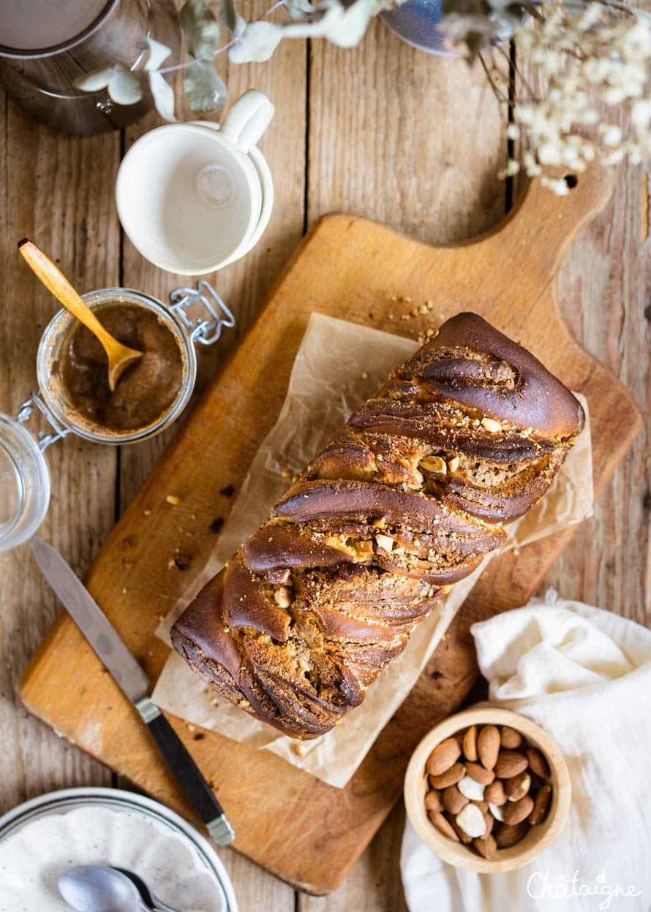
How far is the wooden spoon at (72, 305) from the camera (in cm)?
88.2
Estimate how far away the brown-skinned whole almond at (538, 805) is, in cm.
91.4
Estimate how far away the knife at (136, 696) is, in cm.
92.9
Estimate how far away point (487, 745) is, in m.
0.914
